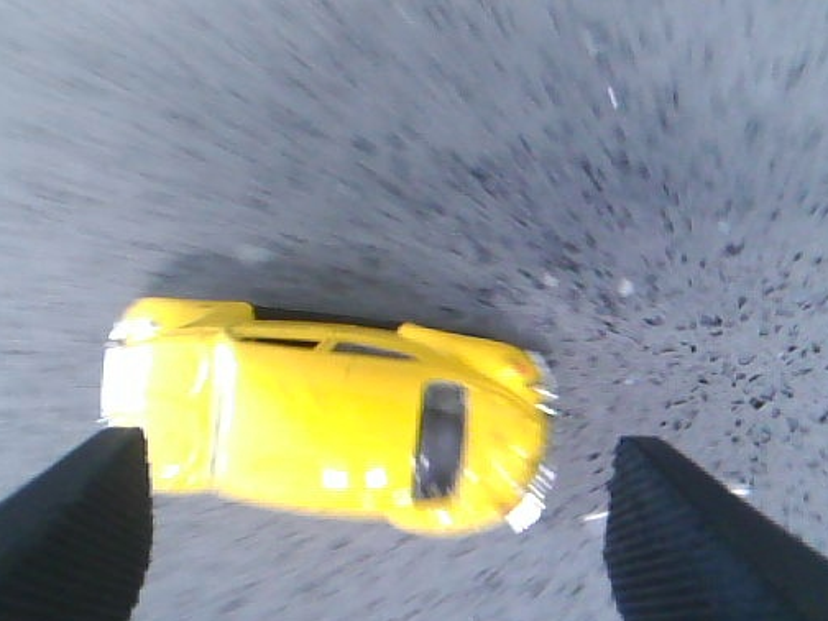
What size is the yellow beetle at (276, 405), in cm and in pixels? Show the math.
Physical size ≈ 10.0 cm
Edges: (104, 378), (545, 448)
Apparent size = √((545 − 104)² + (448 − 378)²) = 447 px
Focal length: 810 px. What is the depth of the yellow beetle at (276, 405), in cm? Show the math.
Distance = focal length × physical size ÷ apparent size = 810 × 10.0 ÷ 447 = 18.1 cm
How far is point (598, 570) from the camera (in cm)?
19.8
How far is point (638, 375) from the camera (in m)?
0.196
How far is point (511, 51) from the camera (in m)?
0.201
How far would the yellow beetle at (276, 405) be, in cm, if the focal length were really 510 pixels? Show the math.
Distance = focal length × physical size ÷ apparent size = 510 × 10.0 ÷ 447 = 11.4 cm
